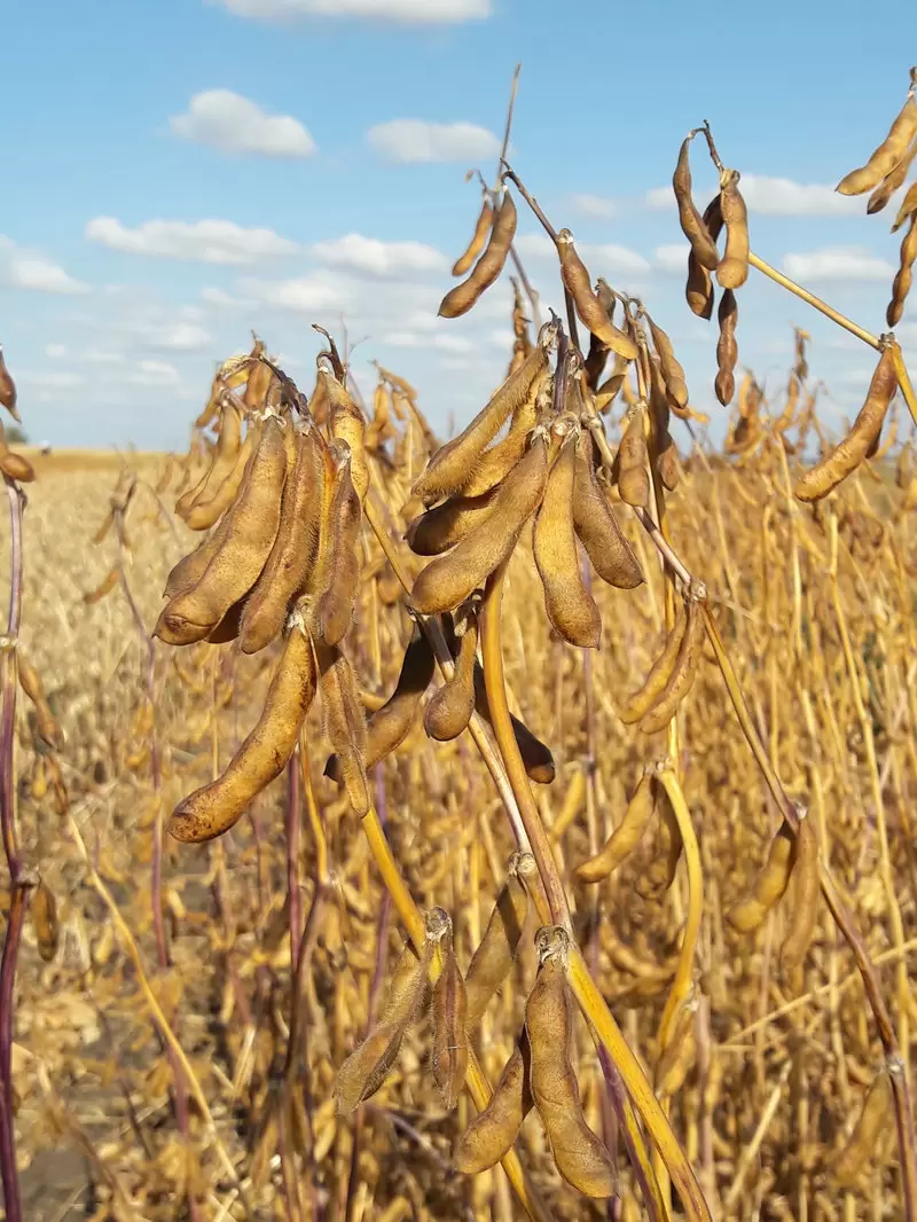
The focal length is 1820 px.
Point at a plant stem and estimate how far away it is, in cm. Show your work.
Position in the image: (514, 752)
Opposite edges: (488, 579), (569, 931)
Size in pixels = sqrt((569 - 488)**2 + (931 - 579)**2) = 361 px
Real size ~ 7.0 cm
Distance = focal length * real size / size in pixels = 1820 * 7.0 / 361 = 35.3 cm
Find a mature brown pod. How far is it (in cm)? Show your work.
Position in the image: (561, 1073)
Opposite edges: (538, 933), (585, 1196)
Size in pixels = sqrt((585 - 538)**2 + (1196 - 933)**2) = 267 px
Real size ~ 5.2 cm
Distance = focal length * real size / size in pixels = 1820 * 5.2 / 267 = 35.4 cm
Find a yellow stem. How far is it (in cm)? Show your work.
Position in the image: (694, 907)
Opposite edges: (664, 1047), (674, 773)
Size in pixels = sqrt((674 - 664)**2 + (1047 - 773)**2) = 274 px
Real size ~ 7.0 cm
Distance = focal length * real size / size in pixels = 1820 * 7.0 / 274 = 46.5 cm
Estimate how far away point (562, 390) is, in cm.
34.8
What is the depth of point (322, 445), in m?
0.351
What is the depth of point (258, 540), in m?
0.351
